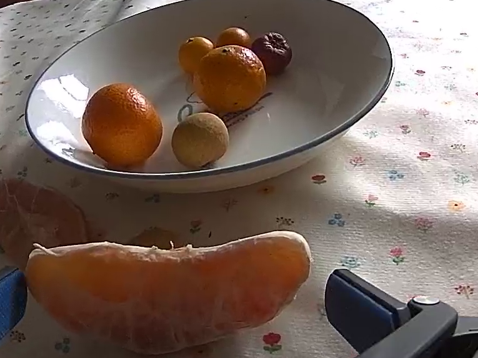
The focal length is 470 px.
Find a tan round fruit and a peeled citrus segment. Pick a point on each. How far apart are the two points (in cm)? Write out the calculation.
Tan round fruit: pixel (199, 140), depth ~ 21.8 cm
Peeled citrus segment: pixel (137, 298), depth ~ 12.1 cm
Gap in the image plane ~ 5.1 cm
Depth gap = 21.8 - 12.1 = 9.7 cm
Straight-line distance = sqrt(gap in the image plane**2 + depth gap**2) = sqrt(5.1**2 + 9.7**2) = 11.0 cm
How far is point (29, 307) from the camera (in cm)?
18.9
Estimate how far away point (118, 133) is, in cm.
22.4
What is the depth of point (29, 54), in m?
0.435
